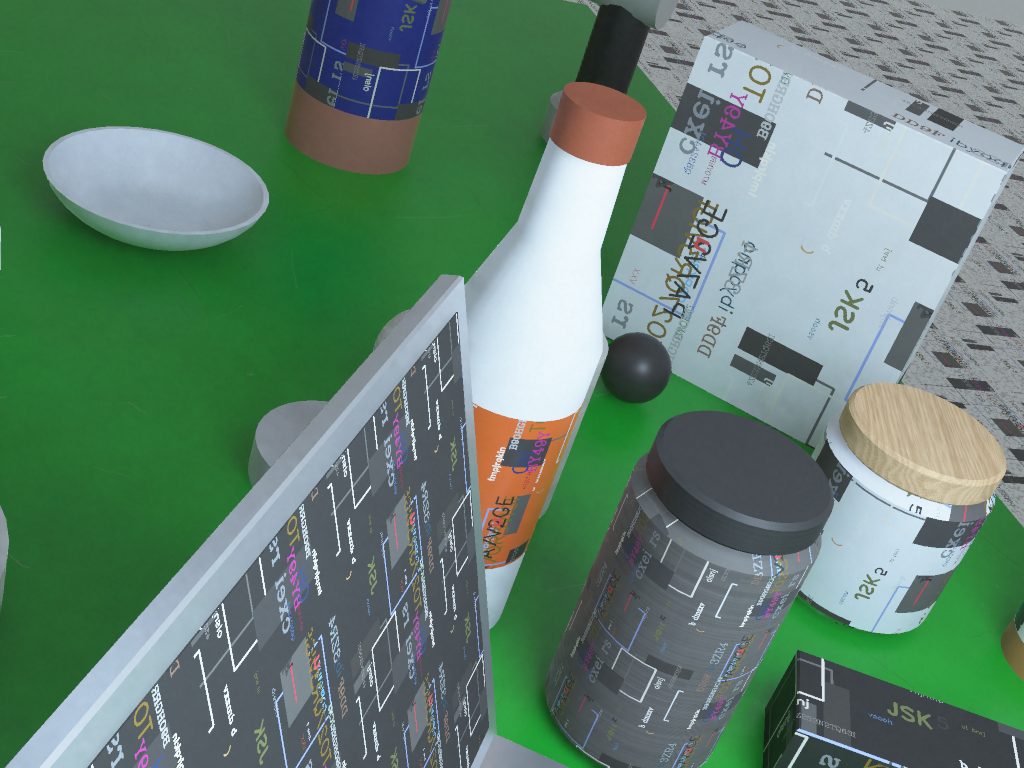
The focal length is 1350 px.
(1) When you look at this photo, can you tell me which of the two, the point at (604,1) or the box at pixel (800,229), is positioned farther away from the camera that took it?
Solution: the point at (604,1)
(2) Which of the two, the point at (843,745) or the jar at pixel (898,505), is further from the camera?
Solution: The jar at pixel (898,505) lies farther out.
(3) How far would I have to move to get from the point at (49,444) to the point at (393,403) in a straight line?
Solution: Estimated: 273mm.
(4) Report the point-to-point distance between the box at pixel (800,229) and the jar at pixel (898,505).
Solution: Somewhere around 189mm.
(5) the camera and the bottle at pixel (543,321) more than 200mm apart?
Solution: Yes.
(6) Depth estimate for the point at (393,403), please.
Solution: Around 378mm.
